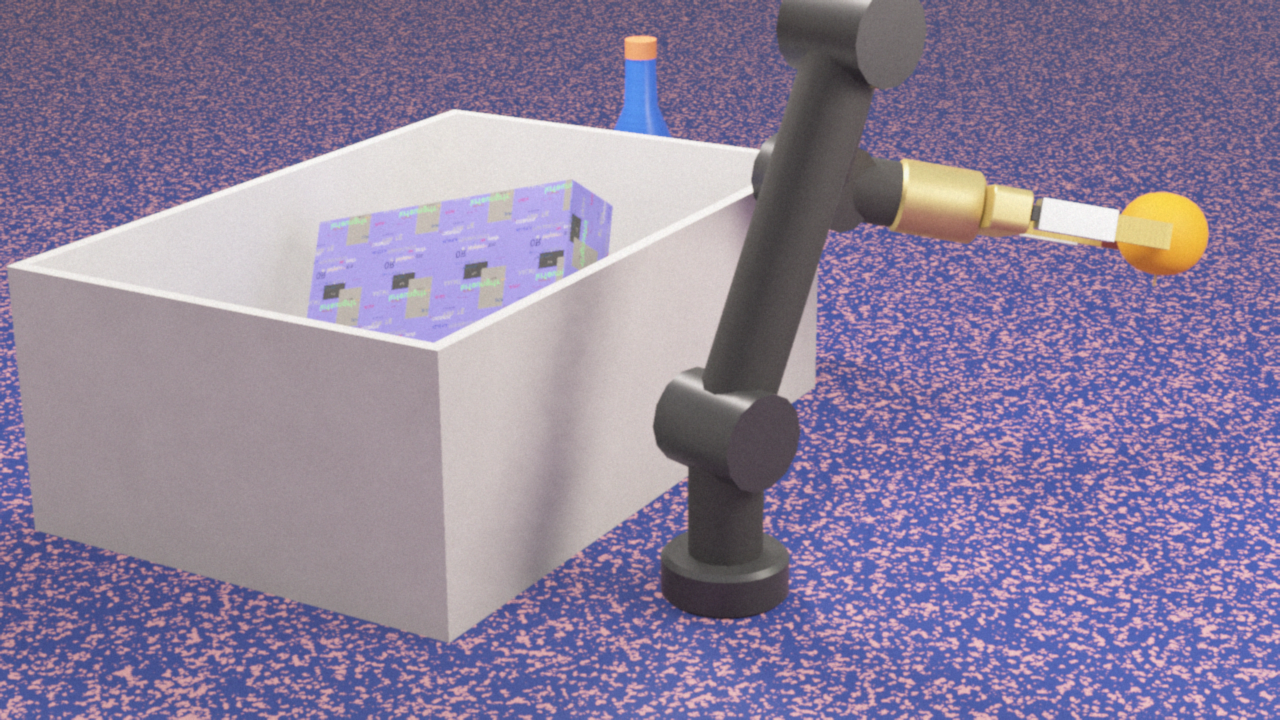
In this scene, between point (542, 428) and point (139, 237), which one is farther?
point (139, 237)

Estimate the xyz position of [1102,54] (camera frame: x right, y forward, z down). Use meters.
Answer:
(0.739, 3.461, -0.488)

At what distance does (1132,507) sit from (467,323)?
0.563 meters

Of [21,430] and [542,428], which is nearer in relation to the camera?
[542,428]

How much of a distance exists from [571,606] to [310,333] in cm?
27.9

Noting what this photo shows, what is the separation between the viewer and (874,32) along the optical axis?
4.949 feet

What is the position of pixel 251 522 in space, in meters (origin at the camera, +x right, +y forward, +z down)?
(-0.287, 1.603, 0.120)

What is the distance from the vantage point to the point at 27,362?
5.492 ft

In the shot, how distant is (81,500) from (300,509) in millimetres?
222

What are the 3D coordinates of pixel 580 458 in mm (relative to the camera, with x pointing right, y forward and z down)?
(-46, 1661, 76)

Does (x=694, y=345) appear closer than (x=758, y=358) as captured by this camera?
No

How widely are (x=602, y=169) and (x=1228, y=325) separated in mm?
660

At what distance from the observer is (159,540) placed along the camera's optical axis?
1.658 m

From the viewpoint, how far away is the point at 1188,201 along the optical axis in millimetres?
1843

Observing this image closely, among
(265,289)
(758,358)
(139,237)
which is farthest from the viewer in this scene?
(265,289)

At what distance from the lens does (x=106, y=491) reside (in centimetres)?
167.2

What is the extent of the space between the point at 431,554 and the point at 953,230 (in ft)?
1.848

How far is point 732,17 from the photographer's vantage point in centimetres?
377.5

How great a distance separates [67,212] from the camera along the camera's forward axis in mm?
2611

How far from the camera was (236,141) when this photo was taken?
2.943 metres

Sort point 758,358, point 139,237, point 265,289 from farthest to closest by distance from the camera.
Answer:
point 265,289 → point 139,237 → point 758,358

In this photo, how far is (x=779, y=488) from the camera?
1.799m

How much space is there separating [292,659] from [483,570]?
0.492 feet
